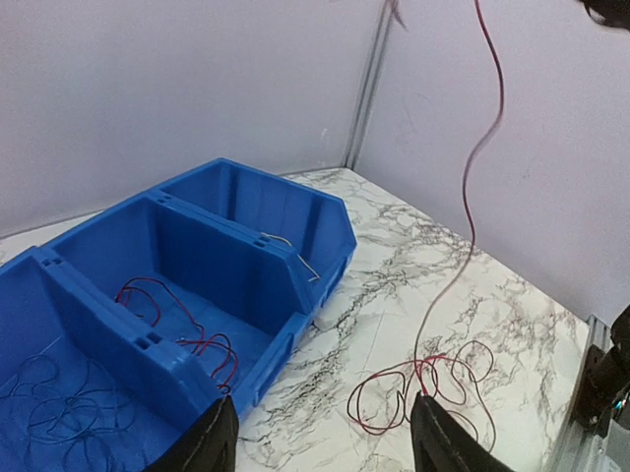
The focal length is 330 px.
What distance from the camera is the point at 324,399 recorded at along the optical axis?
0.309 m

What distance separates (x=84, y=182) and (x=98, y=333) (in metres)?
0.391

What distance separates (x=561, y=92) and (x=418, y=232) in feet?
1.352

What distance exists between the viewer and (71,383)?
0.241 metres

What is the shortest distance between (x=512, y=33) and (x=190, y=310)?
75.4cm

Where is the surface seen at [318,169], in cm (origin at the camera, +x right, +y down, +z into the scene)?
(-0.8, -19.1, 85.6)

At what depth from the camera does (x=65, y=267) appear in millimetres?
229

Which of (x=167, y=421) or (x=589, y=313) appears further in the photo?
(x=589, y=313)

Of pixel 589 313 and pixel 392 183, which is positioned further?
pixel 392 183

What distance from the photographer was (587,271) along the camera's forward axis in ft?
1.711

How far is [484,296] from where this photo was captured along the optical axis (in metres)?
0.507

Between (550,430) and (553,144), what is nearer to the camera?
(550,430)

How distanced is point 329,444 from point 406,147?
0.698 meters

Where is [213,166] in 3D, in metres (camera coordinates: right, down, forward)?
(-0.157, -0.110, 0.457)

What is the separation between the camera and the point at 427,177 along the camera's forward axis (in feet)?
2.497

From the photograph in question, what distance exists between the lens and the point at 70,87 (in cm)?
37.3

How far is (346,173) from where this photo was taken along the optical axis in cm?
83.1

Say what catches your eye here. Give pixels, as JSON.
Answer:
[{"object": "red cable", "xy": [466, 188]}]
